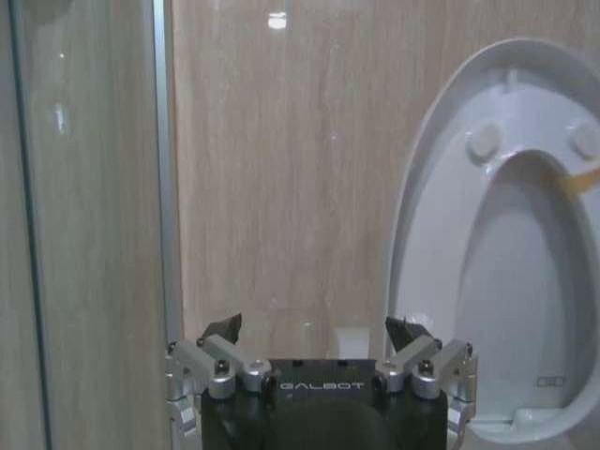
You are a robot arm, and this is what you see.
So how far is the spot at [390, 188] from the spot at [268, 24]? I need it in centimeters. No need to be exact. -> Between the spot at [390, 188] and the spot at [268, 24], the distance is 42 centimeters.
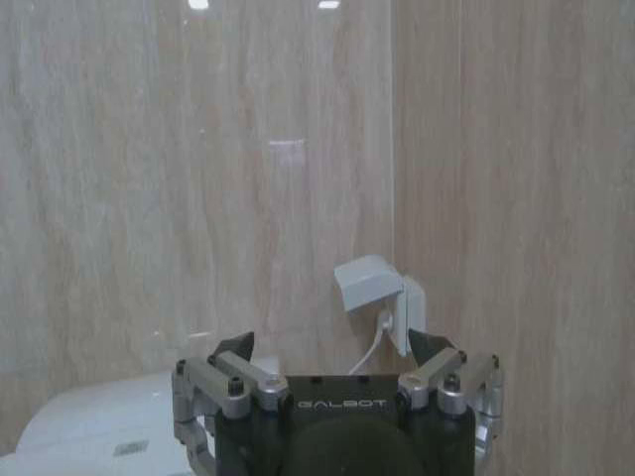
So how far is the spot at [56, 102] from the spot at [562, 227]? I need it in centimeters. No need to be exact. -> Between the spot at [56, 102] and the spot at [562, 227], the distance is 79 centimeters.
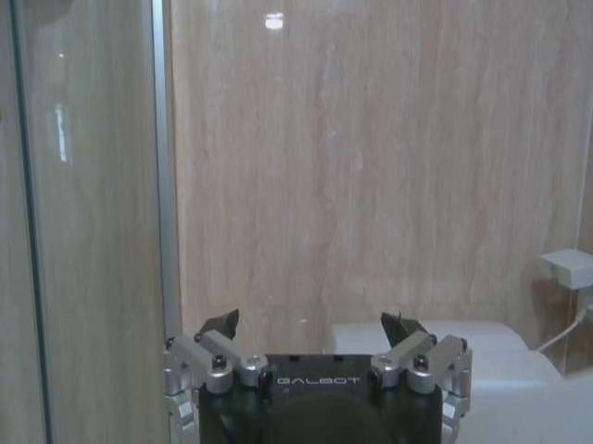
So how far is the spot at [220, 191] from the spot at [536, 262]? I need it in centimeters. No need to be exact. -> Between the spot at [220, 191] and the spot at [536, 262], the distance is 85 centimeters.
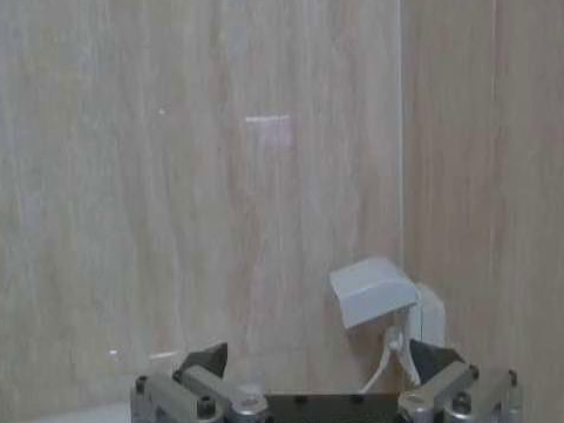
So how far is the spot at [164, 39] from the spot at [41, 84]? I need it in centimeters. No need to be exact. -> Between the spot at [164, 39] and the spot at [41, 84], the distance is 19 centimeters.
